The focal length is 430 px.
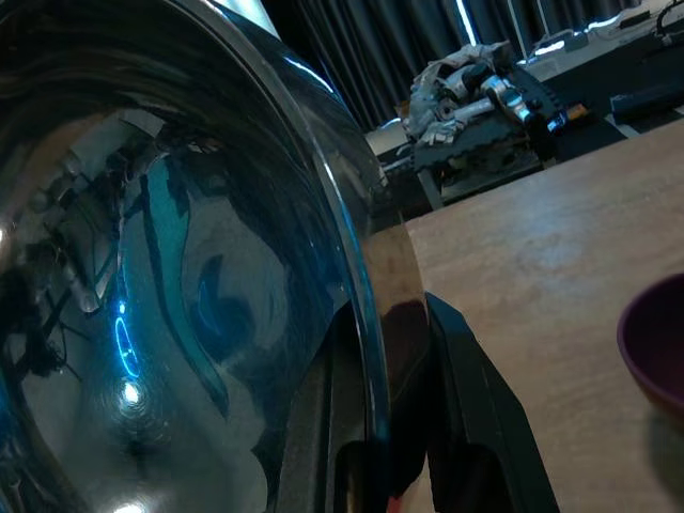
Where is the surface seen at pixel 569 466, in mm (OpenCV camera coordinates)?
(120, 112, 230)

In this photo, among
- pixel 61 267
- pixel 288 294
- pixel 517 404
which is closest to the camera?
pixel 517 404

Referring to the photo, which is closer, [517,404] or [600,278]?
[517,404]

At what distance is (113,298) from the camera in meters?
0.161

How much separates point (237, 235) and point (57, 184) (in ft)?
0.257

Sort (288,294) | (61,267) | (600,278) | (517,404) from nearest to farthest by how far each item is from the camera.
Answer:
(517,404), (288,294), (61,267), (600,278)

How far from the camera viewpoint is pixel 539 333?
0.315 meters

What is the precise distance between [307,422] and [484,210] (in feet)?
1.561

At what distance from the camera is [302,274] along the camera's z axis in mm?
113

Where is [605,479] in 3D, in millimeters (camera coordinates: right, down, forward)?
(131, 112, 217)

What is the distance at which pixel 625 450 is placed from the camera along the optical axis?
22.3 centimetres

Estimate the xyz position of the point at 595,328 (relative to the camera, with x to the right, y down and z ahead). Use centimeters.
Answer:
(17.1, 5.1, 29.3)

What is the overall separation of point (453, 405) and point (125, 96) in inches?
4.84

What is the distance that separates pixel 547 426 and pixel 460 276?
18.7cm

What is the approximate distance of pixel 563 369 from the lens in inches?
11.00

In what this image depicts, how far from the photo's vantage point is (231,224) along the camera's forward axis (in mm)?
128

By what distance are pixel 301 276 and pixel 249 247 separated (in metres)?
0.022

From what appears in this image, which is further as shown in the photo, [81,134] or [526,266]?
[526,266]

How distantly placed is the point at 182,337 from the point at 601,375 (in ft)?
0.799

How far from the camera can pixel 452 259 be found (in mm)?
454

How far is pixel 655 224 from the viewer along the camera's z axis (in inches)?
13.69

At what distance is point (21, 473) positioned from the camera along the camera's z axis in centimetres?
16.4

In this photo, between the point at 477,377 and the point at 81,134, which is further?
the point at 81,134
